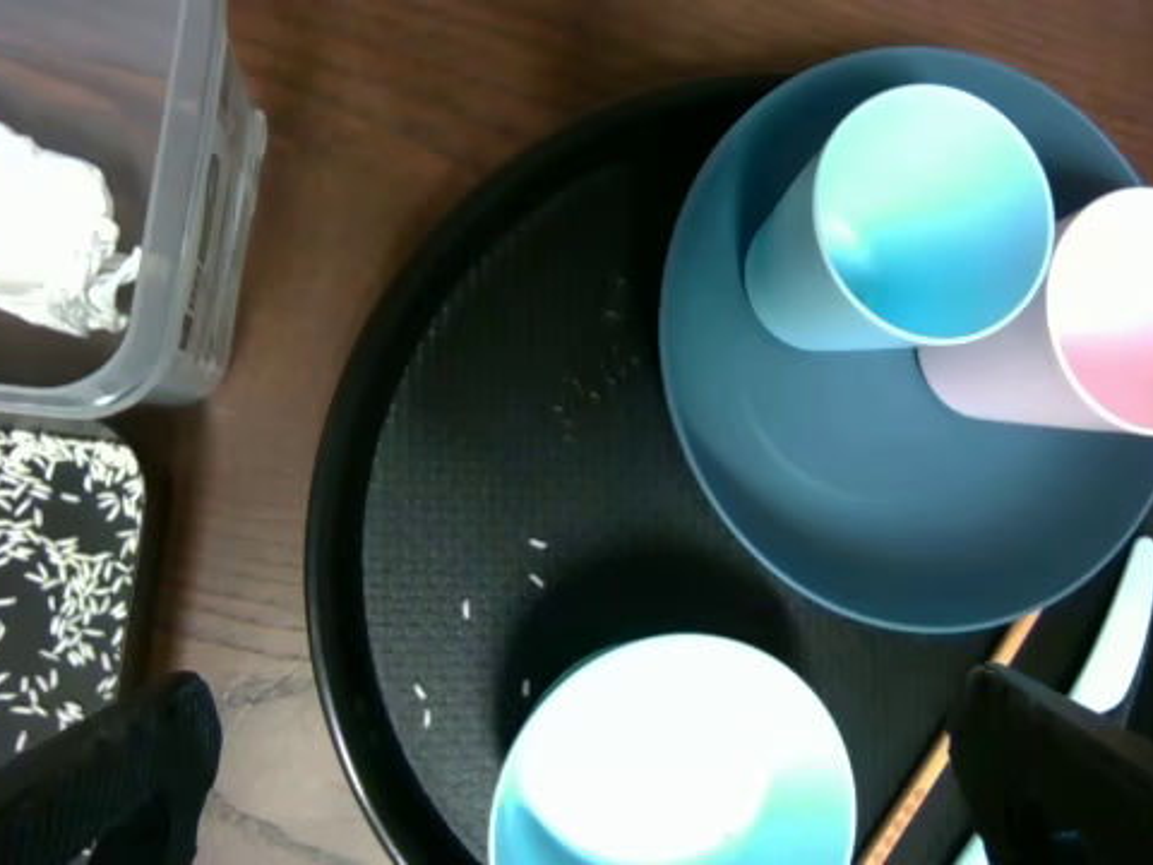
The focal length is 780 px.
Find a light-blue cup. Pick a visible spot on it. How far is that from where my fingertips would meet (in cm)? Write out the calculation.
Where the fingertips would meet: at (579, 710), depth ≈ 9.5 cm
Light-blue cup: at (899, 253), depth ≈ 27.5 cm
Forward = object depth - fingertip depth = 27.5 - 9.5 = 18.0 cm
Right of the fingertips ≈ 11.2 cm
Down from the fingertips ≈ -9.8 cm
Distance = √(forward² + right² + down²) = √(18.0² + 11.2² + (-9.8)²) = 23.4 cm
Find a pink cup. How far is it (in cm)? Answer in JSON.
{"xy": [1122, 356], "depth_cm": 24.5}
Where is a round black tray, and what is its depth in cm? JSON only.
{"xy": [498, 448], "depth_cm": 28.4}
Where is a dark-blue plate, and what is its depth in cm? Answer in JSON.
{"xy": [935, 517], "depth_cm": 30.3}
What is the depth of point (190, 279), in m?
0.20
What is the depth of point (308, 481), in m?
0.28
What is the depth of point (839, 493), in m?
0.30
